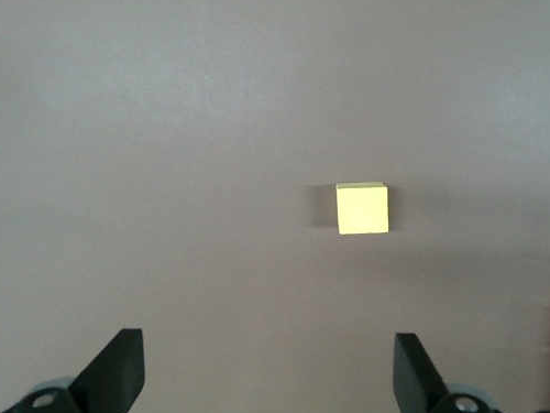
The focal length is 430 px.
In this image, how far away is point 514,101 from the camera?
553mm

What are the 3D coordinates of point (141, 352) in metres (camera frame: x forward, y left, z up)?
(0.158, 0.048, -0.053)

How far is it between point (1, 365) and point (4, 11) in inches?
21.00

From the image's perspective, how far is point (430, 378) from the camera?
4.65 inches

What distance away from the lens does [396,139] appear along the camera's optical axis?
1.894 ft

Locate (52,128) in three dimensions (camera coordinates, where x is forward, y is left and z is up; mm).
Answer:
(622, 319, 112)

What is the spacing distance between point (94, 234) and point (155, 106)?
0.694ft

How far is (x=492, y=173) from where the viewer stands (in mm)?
573

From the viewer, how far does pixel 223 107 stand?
59.3 cm

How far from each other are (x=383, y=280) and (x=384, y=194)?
0.148 metres

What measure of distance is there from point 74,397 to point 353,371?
588 millimetres

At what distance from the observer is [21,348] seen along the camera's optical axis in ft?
2.265

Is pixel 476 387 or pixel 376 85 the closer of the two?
pixel 376 85

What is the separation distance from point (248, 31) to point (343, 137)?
0.193 m

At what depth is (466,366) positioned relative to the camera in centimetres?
62.6

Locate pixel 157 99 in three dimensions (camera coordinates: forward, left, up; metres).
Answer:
(0.599, 0.163, 0.149)

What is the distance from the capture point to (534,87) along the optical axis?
0.547m

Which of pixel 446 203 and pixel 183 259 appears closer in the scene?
pixel 446 203

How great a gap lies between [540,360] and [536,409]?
7.8cm

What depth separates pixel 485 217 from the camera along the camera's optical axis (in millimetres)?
585
